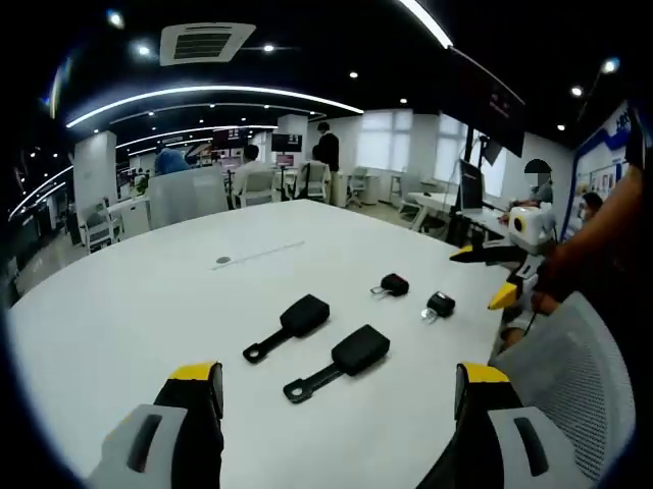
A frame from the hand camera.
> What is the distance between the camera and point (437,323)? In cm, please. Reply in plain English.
Roughly 34.9 centimeters from the viewpoint.
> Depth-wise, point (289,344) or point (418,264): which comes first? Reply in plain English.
Point (289,344).
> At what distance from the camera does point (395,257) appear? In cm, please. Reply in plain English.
Approximately 59.0 centimeters.
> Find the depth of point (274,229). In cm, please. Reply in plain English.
It's about 73.3 centimeters away.
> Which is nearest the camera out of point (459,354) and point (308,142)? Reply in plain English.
Point (459,354) is closest.
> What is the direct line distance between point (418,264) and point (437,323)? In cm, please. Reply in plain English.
23.9 centimeters
